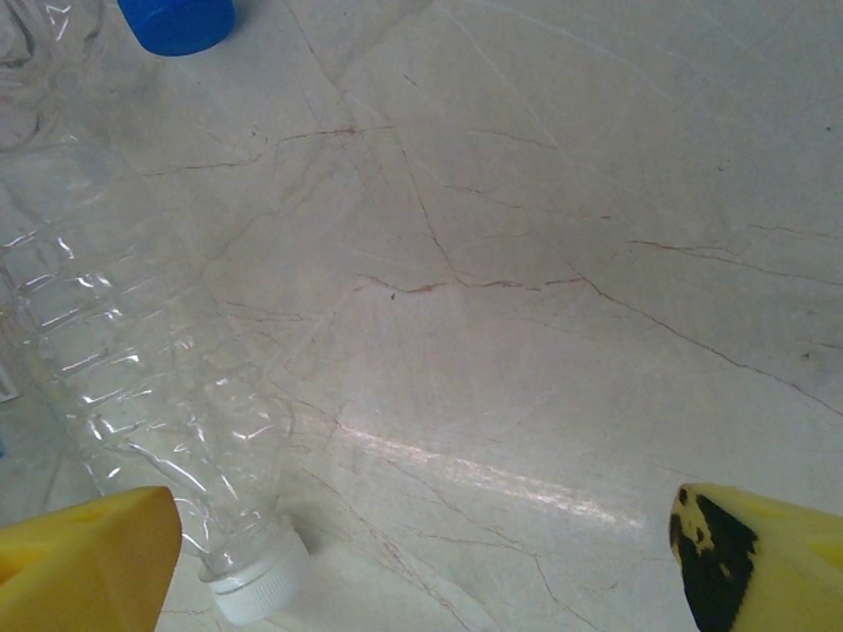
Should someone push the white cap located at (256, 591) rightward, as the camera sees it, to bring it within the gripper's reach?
yes
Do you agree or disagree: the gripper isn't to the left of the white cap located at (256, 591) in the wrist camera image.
agree
